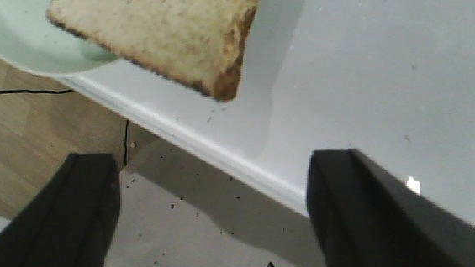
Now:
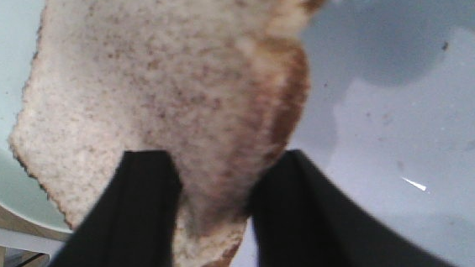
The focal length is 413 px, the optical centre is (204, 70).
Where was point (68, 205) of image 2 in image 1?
[91, 30]
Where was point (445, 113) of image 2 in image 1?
out of view
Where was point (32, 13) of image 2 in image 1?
out of view
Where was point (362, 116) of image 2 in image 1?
out of view
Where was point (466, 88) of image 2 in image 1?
out of view
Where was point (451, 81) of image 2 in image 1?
out of view
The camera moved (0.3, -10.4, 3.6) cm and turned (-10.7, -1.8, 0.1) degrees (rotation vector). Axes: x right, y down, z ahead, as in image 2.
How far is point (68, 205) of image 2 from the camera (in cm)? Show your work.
Match in image 1: (91, 30)
Lens distortion: small
With the camera's turn undone = (91, 30) rotated by (10.7, 1.8, -0.1) degrees = (101, -49)
Shift in y = -49 - 205 = -254 px
Pixels from centre = -49 - 70 = -119 px
Depth = (focal length * move down - pixels from centre * move ahead) / shift = (413 * (-10.4) - (-119) * 3.6) / (-254) = (-4295.2 - (-428.4)) / (-254) = -3866.8 / (-254) = 15.2 cm
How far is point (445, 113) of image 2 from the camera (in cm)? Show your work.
Match in image 1: out of view, so can't triangulate
Estimated depth: about 12.1 cm
